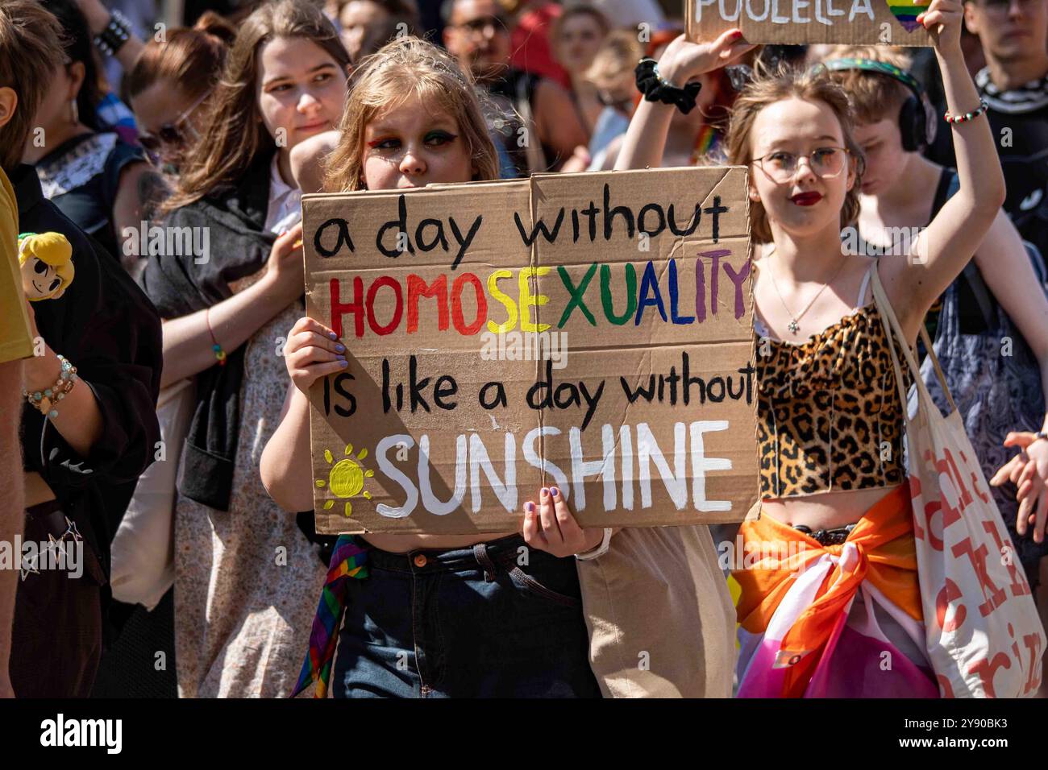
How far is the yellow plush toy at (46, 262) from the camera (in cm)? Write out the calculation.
Edge pixels: (46, 232), (46, 300)
Actual size ≈ 13.2 cm
Apparent size = 300 − 232 = 68 px
Focal length ≈ 1410 px
Depth = focal length × actual size ÷ apparent size = 1410 × 13.2 ÷ 68 = 273.7 cm
